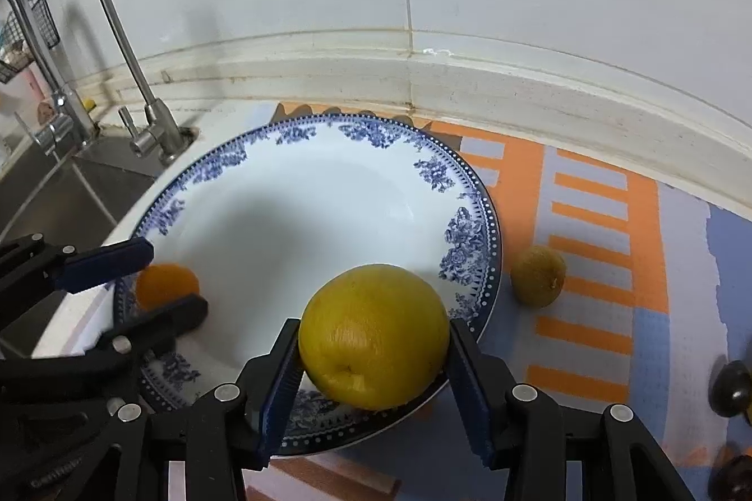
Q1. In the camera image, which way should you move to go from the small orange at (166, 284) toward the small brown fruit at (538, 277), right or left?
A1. Right.

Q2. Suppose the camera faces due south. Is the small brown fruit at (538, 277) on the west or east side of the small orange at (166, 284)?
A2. West.

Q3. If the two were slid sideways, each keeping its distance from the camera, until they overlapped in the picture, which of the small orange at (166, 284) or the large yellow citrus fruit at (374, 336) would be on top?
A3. The large yellow citrus fruit.

